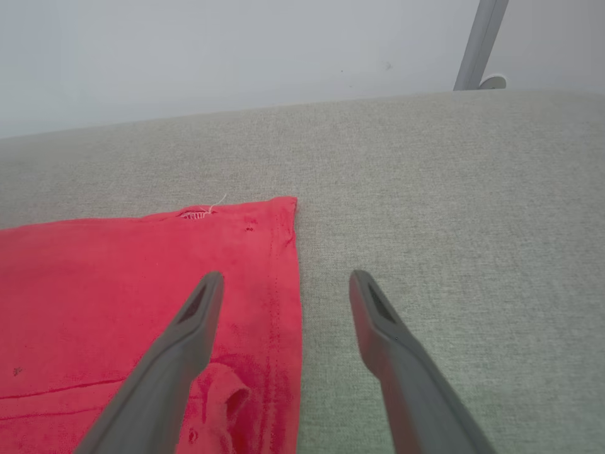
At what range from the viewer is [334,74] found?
1.566 ft

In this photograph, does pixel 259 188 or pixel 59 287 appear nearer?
pixel 59 287

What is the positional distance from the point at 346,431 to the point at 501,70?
2.022 feet

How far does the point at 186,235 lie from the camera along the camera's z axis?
0.677 feet

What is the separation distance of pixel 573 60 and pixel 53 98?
857 mm

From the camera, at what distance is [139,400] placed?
0.061 metres

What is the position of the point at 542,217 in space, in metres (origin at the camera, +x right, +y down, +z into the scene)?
(0.160, -0.007, 0.218)

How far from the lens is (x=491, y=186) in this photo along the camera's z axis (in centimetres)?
23.8

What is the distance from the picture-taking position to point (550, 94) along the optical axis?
326mm

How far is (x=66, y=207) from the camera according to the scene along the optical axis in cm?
25.3

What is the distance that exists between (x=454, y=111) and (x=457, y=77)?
24.3 centimetres

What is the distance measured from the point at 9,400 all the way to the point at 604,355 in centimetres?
30.6

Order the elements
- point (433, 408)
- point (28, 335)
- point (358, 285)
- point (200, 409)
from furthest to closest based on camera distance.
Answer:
point (28, 335)
point (200, 409)
point (358, 285)
point (433, 408)

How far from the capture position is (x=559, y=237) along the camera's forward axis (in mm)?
207

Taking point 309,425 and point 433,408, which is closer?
point 433,408

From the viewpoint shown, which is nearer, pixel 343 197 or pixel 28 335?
pixel 28 335

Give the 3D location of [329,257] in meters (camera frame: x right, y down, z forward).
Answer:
(0.017, 0.020, 0.204)

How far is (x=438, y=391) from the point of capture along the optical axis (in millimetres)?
68

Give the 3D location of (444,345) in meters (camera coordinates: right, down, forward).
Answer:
(0.074, 0.062, 0.168)

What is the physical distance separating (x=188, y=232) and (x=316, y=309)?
0.327ft

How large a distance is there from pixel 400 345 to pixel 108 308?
0.562ft

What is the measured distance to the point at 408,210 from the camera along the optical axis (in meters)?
0.226

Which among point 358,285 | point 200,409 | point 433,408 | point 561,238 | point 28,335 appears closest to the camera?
point 433,408
